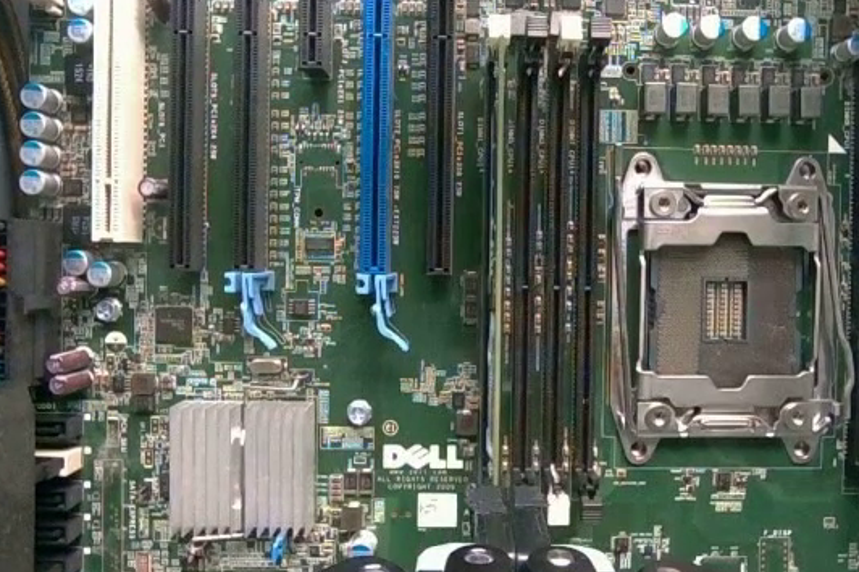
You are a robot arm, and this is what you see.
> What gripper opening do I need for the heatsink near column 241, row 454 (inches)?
1.7 inches.
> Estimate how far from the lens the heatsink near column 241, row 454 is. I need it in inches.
8.0 inches.
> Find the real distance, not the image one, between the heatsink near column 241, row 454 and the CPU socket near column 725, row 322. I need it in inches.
6.5 inches.
